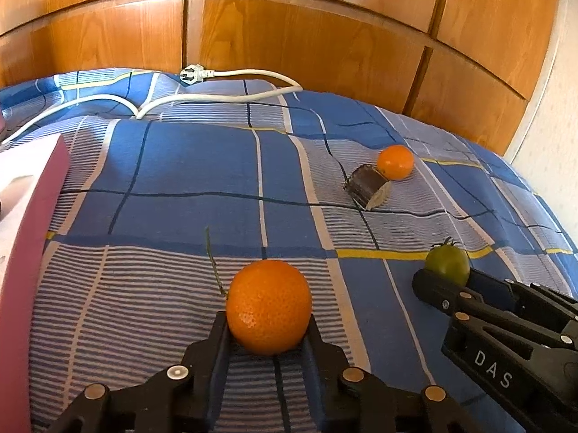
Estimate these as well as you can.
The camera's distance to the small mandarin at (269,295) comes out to 10 centimeters.
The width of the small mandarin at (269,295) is 3 centimeters.
